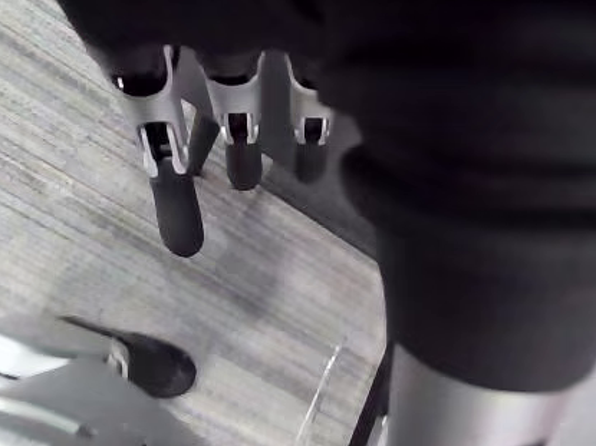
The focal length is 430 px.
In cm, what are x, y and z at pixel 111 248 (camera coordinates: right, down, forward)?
(-23.2, 3.2, 53.7)

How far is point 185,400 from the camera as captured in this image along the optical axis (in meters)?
0.548

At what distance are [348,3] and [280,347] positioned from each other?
22.97 inches

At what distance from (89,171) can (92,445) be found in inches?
19.56

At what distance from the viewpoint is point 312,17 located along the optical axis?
6.1cm

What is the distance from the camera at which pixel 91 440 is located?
0.104 metres

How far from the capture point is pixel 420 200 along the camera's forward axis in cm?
6.0

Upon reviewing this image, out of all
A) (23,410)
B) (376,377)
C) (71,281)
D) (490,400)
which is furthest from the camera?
(376,377)

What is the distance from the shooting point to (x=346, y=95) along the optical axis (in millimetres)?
62

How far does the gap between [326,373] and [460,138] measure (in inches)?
24.11

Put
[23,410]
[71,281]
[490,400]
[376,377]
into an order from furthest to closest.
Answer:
[376,377] → [71,281] → [23,410] → [490,400]

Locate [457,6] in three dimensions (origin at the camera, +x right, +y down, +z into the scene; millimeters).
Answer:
(17, -23, 47)

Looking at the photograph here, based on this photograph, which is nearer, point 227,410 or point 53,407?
point 53,407

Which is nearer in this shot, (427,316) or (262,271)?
(427,316)

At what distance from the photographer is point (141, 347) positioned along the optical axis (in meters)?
0.518

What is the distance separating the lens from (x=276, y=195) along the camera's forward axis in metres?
0.623

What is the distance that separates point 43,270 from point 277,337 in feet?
0.998

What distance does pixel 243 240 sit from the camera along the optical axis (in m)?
0.598

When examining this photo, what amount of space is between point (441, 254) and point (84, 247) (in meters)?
0.545

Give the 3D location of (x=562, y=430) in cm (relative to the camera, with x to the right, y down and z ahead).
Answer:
(24.8, 19.6, 40.8)

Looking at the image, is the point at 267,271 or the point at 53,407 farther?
the point at 267,271

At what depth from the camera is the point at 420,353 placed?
7.0 cm
